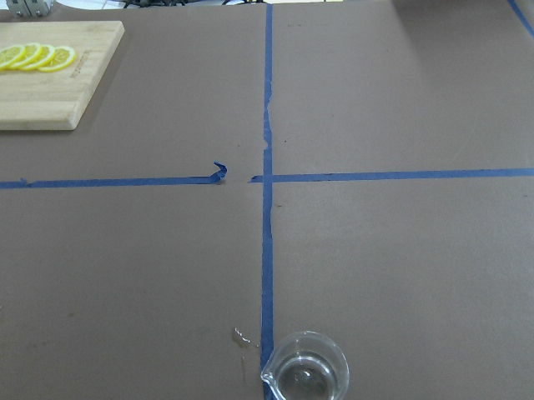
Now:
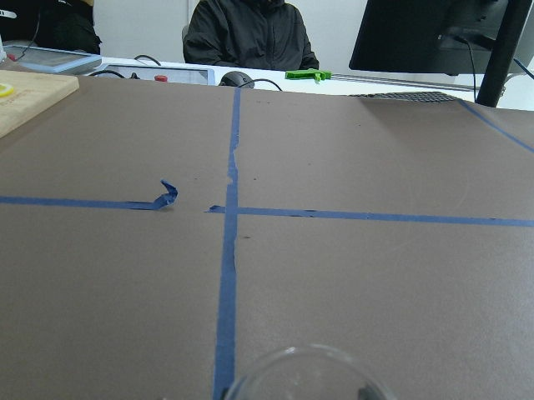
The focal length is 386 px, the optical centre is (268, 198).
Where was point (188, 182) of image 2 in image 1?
[233, 150]
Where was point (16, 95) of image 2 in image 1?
[80, 61]
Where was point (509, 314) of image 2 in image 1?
[461, 265]
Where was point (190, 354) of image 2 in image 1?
[247, 301]
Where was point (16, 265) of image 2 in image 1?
[133, 240]
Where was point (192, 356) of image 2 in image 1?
[248, 302]
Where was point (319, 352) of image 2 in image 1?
[323, 298]
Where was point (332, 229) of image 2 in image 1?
[344, 193]
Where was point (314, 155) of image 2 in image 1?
[338, 102]
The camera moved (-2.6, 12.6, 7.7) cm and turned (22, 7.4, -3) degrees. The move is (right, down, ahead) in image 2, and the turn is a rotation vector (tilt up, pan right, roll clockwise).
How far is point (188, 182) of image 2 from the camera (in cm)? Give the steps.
Same point in image 1: (233, 150)
Lens distortion: small
With the camera's turn undone = (233, 150) rotated by (-22, -7.4, 3) degrees = (178, 298)
Disparity in y = 298 − 182 = 116 px
Pixels from centre = 298 − 198 = 100 px
Depth = (focal length × move down − pixels from centre × move ahead) / disparity = (386 × 12.6 − 100 × 7.7) / 116 = (4863.6 − 770) / 116 = 4093.6 / 116 = 35.3 cm
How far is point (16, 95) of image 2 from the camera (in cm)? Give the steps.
Same point in image 1: (80, 61)
Lens distortion: small
With the camera's turn undone = (80, 61) rotated by (-22, -7.4, 3) degrees = (32, 200)
Disparity in y = 200 − 95 = 105 px
Pixels from centre = 200 − 198 = 2 px
Depth = (focal length × move down − pixels from centre × move ahead) / disparity = (386 × 12.6 − 2 × 7.7) / 105 = (4863.6 − 15.4) / 105 = 4848.2 / 105 = 46.2 cm
